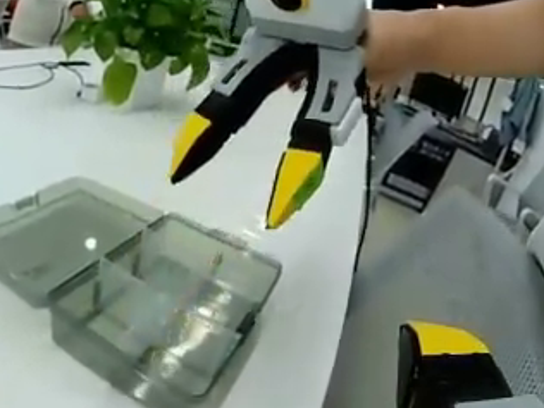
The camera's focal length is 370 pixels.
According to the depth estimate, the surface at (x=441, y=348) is 9.2 centimetres from the camera.
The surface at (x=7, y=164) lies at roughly 36.5 centimetres from the camera.
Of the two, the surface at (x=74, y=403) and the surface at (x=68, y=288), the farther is the surface at (x=68, y=288).
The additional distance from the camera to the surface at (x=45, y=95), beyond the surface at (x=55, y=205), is 32.0 centimetres.
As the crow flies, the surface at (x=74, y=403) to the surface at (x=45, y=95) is 66.6 centimetres.
